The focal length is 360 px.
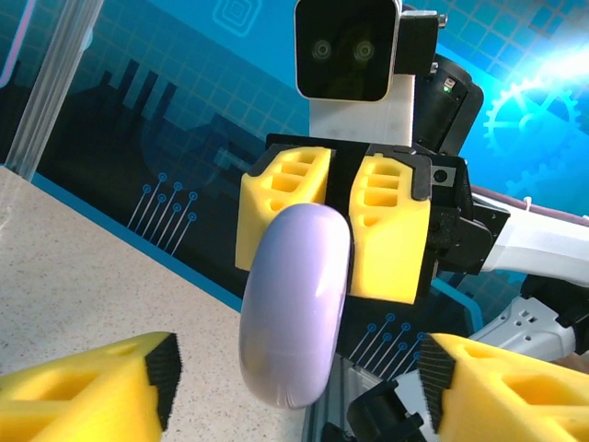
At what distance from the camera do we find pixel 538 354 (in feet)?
1.24

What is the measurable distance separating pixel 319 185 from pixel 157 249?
2.240 feet

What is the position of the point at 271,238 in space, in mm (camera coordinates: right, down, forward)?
(-6, 5, 92)

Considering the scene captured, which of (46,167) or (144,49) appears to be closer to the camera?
(144,49)

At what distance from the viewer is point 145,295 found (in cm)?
57.5

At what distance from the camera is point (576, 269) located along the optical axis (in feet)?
1.11

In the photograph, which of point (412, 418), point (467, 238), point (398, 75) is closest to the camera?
point (398, 75)

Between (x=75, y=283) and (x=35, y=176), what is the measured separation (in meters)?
0.37

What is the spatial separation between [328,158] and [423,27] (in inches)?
2.62

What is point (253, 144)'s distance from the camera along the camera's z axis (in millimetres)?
685

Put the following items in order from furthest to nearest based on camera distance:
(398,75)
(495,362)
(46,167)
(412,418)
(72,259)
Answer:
(46,167) > (72,259) > (412,418) > (398,75) > (495,362)

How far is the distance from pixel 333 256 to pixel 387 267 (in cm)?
2.4

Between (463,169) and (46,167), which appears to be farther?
(46,167)

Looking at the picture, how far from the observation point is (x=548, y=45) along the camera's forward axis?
1.921ft

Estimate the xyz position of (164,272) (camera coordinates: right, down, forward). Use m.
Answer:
(-0.242, 0.096, 0.664)

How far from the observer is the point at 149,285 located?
0.60 meters

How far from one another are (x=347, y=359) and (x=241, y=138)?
490 millimetres

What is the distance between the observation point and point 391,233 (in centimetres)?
10.2

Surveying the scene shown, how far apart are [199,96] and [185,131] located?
7.2 centimetres

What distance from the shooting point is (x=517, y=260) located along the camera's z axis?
30.7cm

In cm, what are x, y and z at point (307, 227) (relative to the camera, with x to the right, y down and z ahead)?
(0.3, 0.2, 9.1)

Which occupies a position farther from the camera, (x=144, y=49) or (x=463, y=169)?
(x=144, y=49)

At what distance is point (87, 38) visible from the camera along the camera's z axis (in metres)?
0.68
